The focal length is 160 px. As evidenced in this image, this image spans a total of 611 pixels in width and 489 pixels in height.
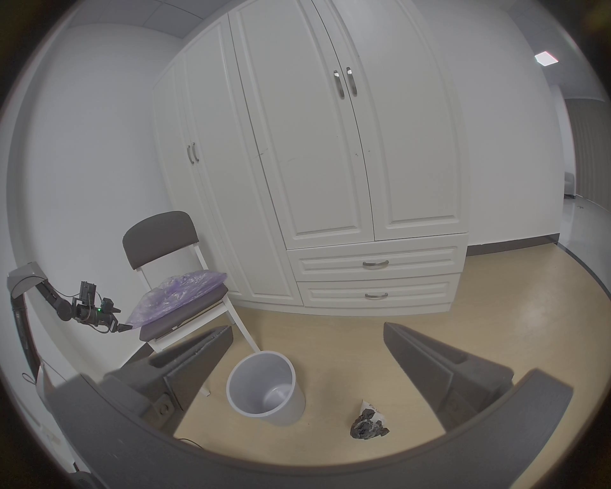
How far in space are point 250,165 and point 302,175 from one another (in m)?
0.24

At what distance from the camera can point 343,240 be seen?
26.55 inches

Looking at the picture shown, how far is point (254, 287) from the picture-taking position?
3.230ft

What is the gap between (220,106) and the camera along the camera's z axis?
56.0 centimetres

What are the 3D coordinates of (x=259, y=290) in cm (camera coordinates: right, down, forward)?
(-28.7, 27.5, 98.0)

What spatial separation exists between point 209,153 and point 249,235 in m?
0.46

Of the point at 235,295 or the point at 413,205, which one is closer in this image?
the point at 413,205

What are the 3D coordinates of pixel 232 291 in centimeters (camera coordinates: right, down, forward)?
(-52.1, 32.5, 108.7)

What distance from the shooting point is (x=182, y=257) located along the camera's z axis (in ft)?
3.86

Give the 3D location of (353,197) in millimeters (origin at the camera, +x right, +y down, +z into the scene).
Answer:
(179, -178, 589)

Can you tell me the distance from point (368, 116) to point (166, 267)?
5.039 ft

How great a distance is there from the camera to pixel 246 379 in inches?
18.47

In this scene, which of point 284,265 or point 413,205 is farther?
point 284,265

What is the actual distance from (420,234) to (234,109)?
93.5cm

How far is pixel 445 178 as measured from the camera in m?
0.45

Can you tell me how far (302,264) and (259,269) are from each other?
0.27 m

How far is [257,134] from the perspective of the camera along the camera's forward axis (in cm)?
58.3

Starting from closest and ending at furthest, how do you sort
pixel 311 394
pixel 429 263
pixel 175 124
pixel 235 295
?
1. pixel 311 394
2. pixel 429 263
3. pixel 175 124
4. pixel 235 295

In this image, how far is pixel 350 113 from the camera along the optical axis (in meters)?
0.46

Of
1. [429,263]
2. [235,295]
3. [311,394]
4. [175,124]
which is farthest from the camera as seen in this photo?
[235,295]

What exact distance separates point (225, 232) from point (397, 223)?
0.85m

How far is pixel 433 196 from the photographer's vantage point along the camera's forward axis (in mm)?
490
